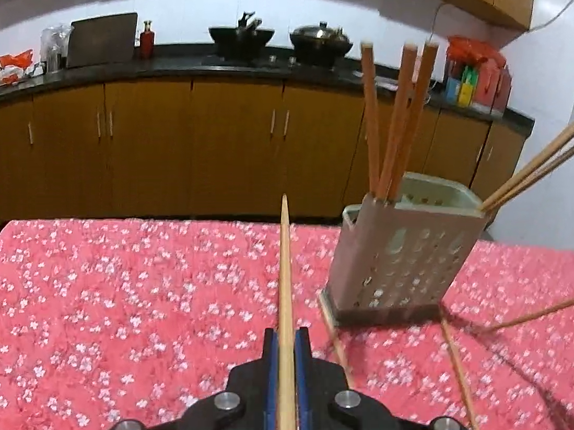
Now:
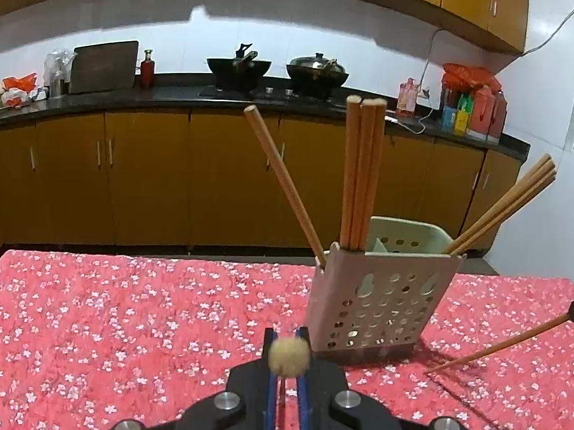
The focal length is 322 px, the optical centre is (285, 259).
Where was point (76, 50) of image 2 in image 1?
[73, 24]
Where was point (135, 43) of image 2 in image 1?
[133, 15]
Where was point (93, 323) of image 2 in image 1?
[104, 289]
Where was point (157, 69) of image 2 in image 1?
[156, 40]
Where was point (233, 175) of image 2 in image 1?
[236, 143]
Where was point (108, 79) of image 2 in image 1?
[106, 52]
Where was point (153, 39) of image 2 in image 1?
[152, 11]
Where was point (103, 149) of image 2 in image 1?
[103, 121]
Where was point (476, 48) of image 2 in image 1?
[481, 22]
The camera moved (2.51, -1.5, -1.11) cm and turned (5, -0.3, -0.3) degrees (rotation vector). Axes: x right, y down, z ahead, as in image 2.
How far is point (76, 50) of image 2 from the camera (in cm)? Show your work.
Match in image 1: (73, 24)
Lens distortion: too large to triangulate
Depth ≈ 125.9 cm
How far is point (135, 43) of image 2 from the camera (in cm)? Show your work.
Match in image 1: (133, 15)
Lens distortion: too large to triangulate
Depth ≈ 135.8 cm
